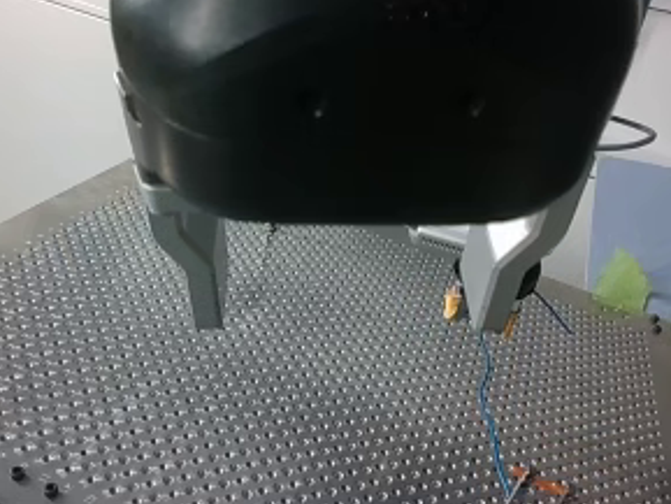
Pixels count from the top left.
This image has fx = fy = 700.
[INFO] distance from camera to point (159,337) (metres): 0.698
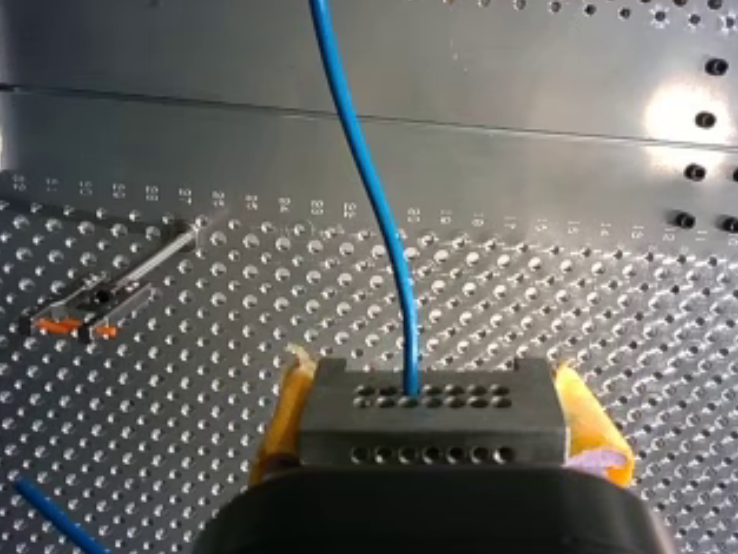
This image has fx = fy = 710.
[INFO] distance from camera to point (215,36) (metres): 0.416
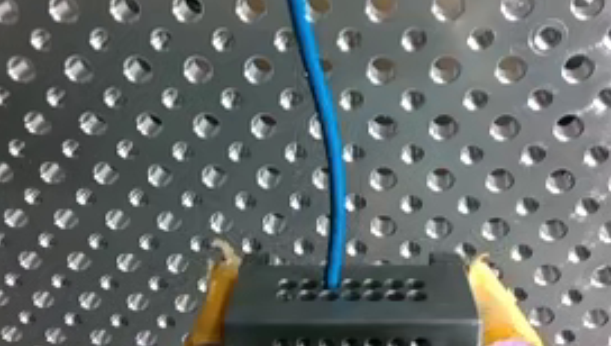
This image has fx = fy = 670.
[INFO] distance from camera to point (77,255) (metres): 0.275
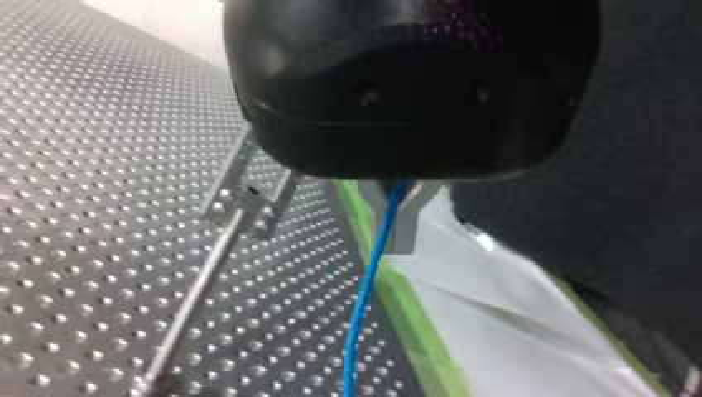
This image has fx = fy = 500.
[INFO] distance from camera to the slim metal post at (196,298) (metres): 0.236
